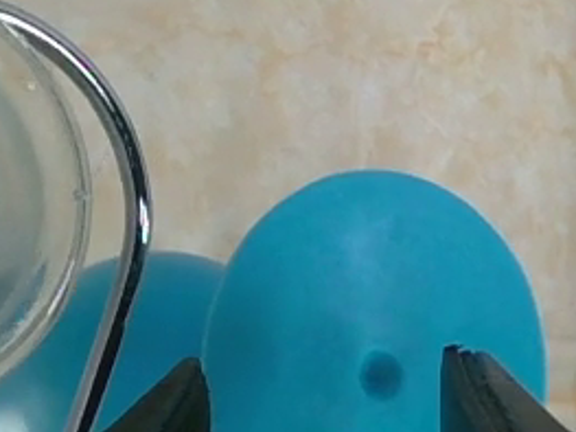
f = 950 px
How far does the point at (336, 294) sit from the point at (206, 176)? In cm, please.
40.0 cm
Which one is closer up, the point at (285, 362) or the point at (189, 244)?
the point at (285, 362)
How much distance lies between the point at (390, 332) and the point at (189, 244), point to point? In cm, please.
38.8 cm
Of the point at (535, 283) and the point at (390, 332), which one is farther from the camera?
the point at (535, 283)
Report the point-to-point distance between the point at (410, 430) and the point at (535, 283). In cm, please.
62.1 cm
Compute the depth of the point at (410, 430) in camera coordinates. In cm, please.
16.4 cm
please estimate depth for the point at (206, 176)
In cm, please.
56.0 cm
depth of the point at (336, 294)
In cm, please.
16.5 cm
